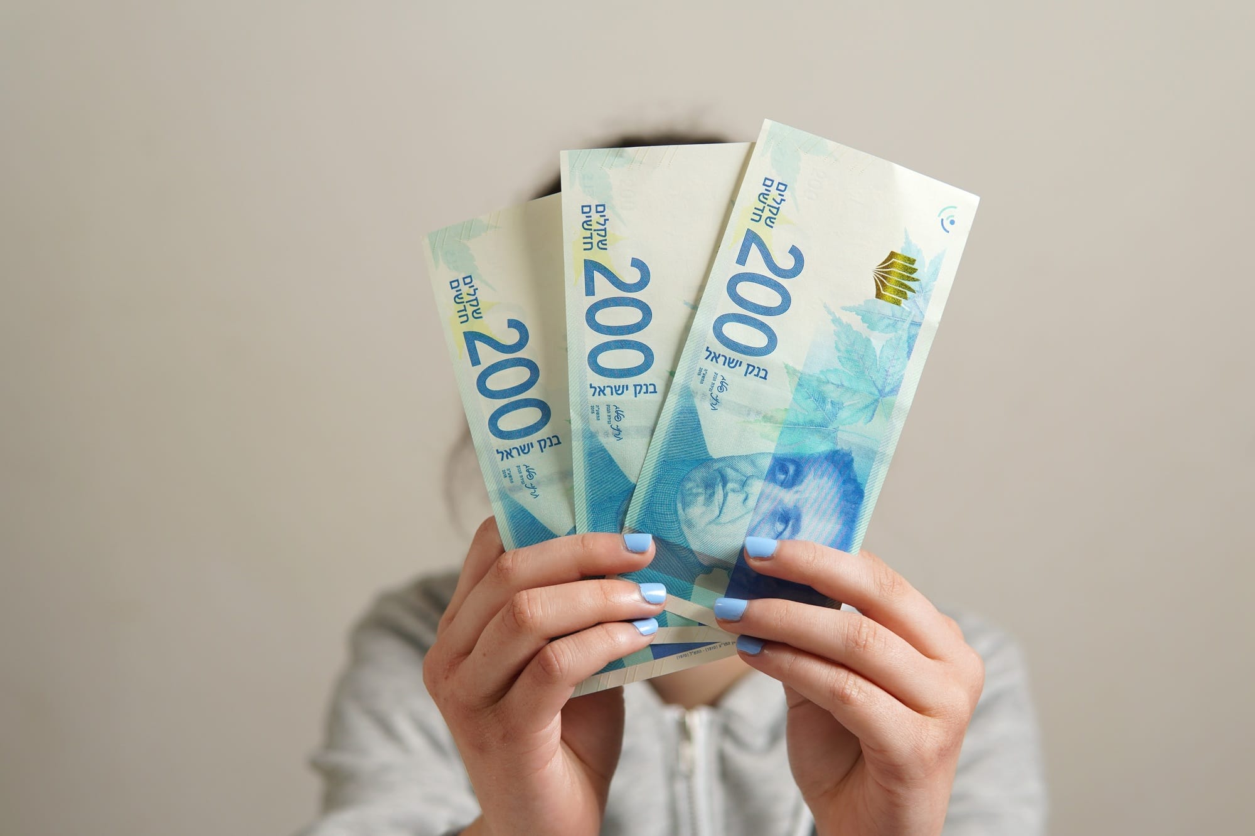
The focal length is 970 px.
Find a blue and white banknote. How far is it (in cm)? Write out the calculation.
Location: (636, 332)
Edge pixels: (621, 682), (644, 147)
Apparent size = sqrt((644 - 621)**2 + (682 - 147)**2) = 535 px
Actual size ~ 16.3 cm
Distance = focal length * actual size / apparent size = 970 * 16.3 / 535 = 29.6 cm
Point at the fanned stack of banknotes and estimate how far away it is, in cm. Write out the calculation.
Location: (696, 357)
Edge pixels: (496, 502), (947, 186)
Apparent size = sqrt((947 - 496)**2 + (502 - 186)**2) = 551 px
Actual size ~ 16.8 cm
Distance = focal length * actual size / apparent size = 970 * 16.8 / 551 = 29.6 cm
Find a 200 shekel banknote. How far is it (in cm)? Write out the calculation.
Location: (795, 363)
Edge pixels: (694, 619), (882, 160)
Apparent size = sqrt((882 - 694)**2 + (619 - 160)**2) = 496 px
Actual size ~ 15.1 cm
Distance = focal length * actual size / apparent size = 970 * 15.1 / 496 = 29.5 cm
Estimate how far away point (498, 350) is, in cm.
30.2
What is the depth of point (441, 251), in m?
0.30
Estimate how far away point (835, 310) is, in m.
0.29
